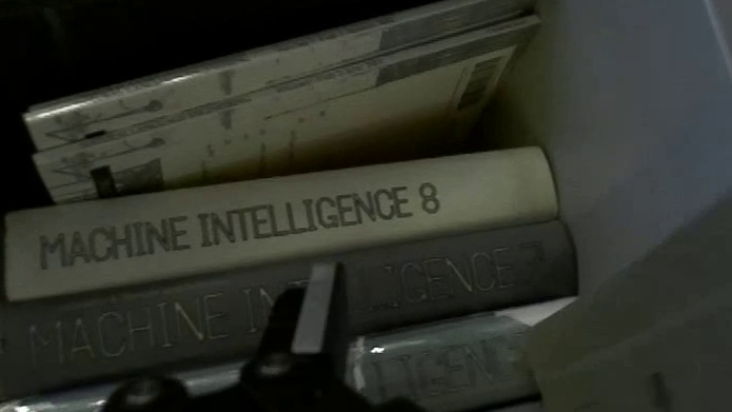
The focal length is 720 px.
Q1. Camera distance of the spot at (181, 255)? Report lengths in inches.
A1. 12.5 inches.

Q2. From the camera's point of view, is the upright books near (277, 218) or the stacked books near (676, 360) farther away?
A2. The upright books.

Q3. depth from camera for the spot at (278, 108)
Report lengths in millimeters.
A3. 325 millimeters.

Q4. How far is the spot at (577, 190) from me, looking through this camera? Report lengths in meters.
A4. 0.339 meters.

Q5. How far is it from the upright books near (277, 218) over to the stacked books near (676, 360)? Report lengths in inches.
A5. 7.1 inches.

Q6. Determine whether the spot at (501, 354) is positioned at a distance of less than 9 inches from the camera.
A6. No.

